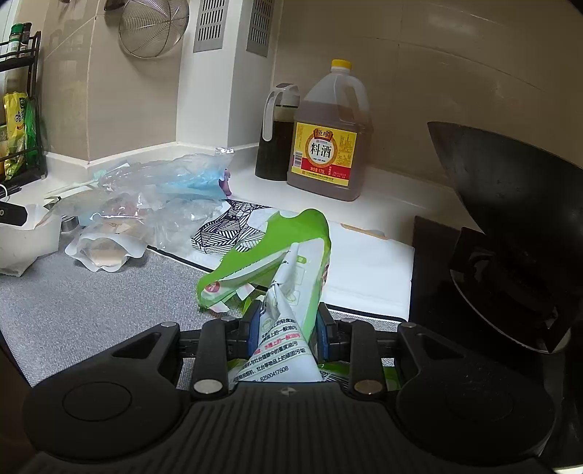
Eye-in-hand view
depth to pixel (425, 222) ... 447 millimetres
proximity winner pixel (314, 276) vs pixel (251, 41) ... pixel (314, 276)
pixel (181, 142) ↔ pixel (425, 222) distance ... 535 millimetres
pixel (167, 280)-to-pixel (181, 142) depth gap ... 330 millimetres
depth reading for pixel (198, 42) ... 433 millimetres
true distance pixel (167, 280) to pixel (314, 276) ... 145 millimetres
